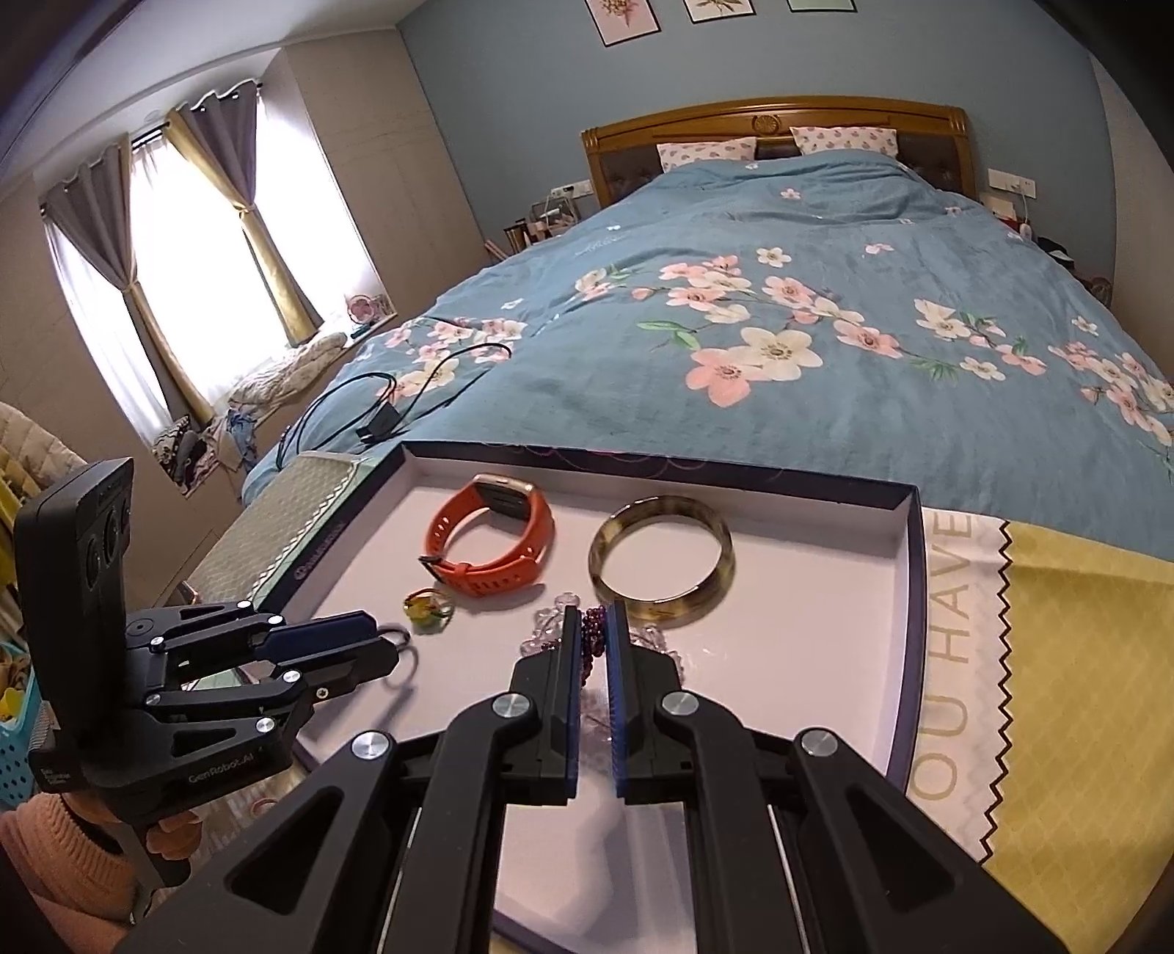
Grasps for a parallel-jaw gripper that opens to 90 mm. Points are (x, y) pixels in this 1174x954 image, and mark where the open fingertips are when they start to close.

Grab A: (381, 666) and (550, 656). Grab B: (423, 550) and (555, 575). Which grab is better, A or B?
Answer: B

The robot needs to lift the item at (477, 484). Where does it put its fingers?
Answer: [[420, 574], [558, 563]]

